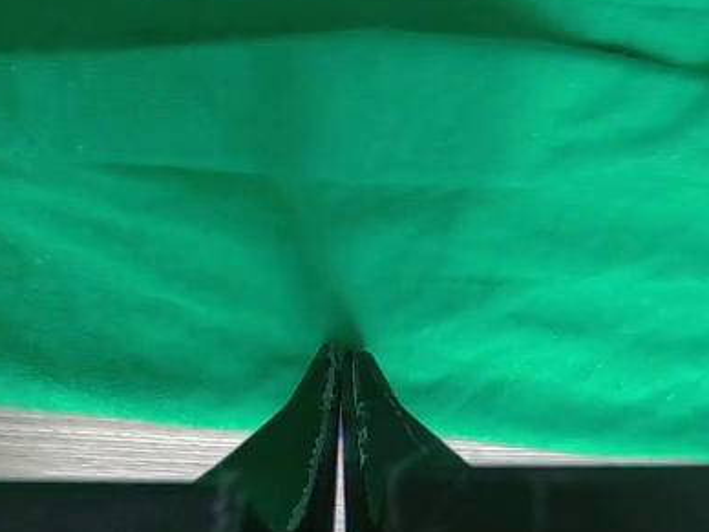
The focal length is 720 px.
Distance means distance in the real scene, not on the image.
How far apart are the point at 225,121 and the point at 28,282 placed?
2.05 inches

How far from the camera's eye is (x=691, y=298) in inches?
5.85

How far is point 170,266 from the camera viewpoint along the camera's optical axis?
133mm

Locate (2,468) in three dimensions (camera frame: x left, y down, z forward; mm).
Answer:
(90, 52, 183)

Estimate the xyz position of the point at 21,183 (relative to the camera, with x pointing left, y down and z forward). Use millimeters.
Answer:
(55, -13, 118)

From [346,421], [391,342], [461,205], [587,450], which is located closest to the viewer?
[346,421]

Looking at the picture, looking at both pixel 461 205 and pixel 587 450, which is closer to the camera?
pixel 461 205

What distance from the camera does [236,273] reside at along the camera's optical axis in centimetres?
13.5

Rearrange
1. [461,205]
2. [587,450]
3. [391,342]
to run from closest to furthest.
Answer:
1. [461,205]
2. [391,342]
3. [587,450]

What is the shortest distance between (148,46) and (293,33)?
2.1cm

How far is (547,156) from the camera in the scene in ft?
0.393

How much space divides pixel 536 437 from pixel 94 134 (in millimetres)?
120

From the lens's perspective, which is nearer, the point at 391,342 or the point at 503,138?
the point at 503,138

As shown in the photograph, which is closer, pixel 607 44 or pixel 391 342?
pixel 607 44

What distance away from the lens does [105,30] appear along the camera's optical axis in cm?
10.3

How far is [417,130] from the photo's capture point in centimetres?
11.5

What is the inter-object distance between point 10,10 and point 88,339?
66 millimetres

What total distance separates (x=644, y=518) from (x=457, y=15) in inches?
3.45

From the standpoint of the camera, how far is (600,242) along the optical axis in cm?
13.6

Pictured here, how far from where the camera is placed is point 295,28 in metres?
0.106

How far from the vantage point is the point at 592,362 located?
15.9cm

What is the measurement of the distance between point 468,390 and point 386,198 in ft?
0.187

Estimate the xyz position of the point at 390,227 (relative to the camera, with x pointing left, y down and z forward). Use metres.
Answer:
(-0.006, -0.007, 0.130)
